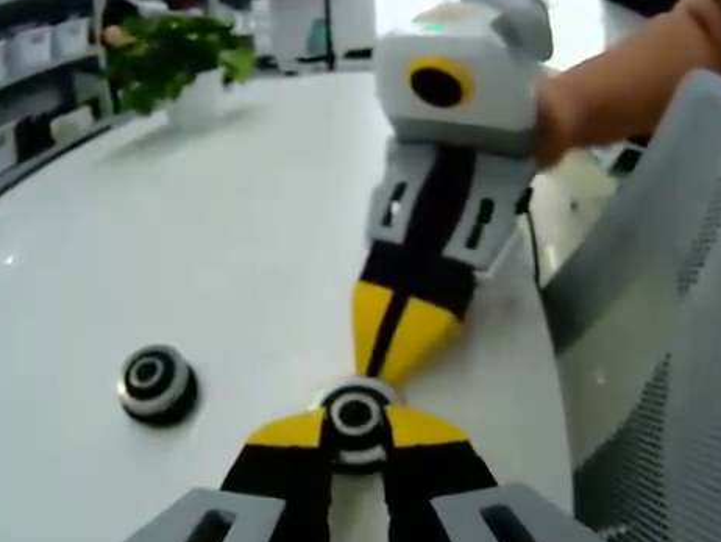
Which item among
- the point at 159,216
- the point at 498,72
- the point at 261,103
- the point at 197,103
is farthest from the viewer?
the point at 261,103

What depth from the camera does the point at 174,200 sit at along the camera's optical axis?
32.7 centimetres

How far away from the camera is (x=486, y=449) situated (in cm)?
12.6

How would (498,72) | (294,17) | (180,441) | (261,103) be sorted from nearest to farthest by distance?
(498,72) < (180,441) < (261,103) < (294,17)

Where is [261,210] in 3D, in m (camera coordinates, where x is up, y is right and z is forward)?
(0.057, -0.093, 0.298)

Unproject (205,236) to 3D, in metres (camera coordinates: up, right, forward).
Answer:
(0.029, -0.134, 0.264)

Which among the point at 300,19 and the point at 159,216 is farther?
the point at 300,19

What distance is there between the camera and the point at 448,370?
0.529 feet

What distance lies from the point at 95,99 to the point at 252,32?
2.09m

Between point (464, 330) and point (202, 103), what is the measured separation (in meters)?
0.69

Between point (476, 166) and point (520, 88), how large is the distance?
0.154 feet

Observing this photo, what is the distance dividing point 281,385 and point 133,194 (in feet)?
1.18

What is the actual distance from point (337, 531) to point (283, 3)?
5.06m

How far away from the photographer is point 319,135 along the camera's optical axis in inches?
19.42

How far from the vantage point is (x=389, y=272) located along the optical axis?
0.502 feet

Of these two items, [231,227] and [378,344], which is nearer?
[378,344]

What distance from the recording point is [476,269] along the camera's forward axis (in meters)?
0.14

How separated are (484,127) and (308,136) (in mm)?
414

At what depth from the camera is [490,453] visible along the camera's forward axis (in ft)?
0.41

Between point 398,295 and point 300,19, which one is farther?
point 300,19

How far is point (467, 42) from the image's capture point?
0.10m

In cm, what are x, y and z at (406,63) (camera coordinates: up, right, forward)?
(8.2, 1.9, 11.3)

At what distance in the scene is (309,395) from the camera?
151 millimetres
